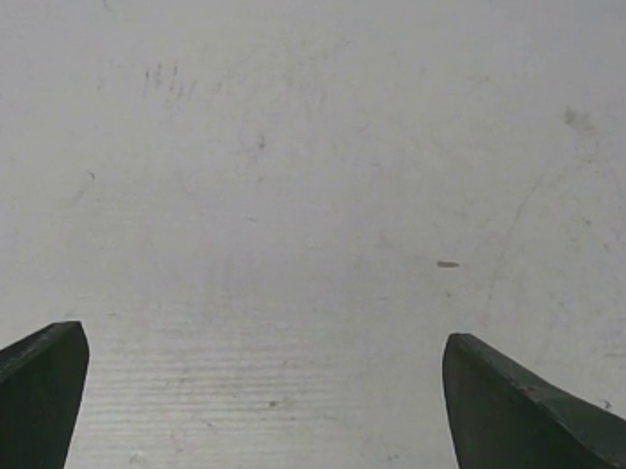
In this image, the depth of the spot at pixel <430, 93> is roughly 43 centimetres.
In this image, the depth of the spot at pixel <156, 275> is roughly 37 centimetres.
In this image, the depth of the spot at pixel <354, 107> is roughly 42 centimetres.
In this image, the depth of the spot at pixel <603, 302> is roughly 40 centimetres.
